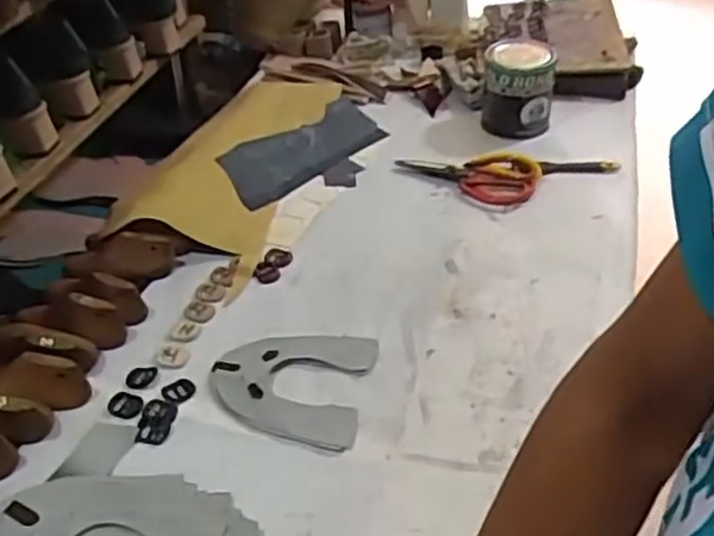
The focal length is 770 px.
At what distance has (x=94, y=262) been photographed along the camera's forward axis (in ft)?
3.198

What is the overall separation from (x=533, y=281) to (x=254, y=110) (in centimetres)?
55.6

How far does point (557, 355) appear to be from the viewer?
2.747 ft

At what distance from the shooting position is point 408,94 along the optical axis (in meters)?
1.363

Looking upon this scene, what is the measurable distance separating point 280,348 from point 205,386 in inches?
3.64

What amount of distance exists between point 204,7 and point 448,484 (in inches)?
49.11

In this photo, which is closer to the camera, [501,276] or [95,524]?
[95,524]

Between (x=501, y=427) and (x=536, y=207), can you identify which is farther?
(x=536, y=207)

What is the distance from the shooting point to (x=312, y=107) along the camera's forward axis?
1.278m

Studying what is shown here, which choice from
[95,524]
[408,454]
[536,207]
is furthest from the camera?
[536,207]

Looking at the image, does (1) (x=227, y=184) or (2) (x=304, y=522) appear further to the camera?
(1) (x=227, y=184)

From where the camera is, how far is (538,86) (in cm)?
117.7

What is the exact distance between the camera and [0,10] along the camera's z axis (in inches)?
35.42

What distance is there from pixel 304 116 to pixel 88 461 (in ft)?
2.301

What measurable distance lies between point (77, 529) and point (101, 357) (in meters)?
0.267

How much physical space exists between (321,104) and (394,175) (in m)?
0.220

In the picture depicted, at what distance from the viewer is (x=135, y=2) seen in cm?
122.4

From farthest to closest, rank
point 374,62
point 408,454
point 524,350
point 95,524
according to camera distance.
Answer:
1. point 374,62
2. point 524,350
3. point 408,454
4. point 95,524

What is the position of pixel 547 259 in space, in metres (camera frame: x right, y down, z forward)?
(0.238, -0.011, 0.962)

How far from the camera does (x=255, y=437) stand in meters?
0.768

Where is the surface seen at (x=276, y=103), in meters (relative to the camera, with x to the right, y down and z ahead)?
(-0.133, -0.272, 1.258)

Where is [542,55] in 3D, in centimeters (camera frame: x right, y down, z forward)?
(28.6, -32.9, 118.4)

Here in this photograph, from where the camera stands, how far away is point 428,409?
2.630 ft
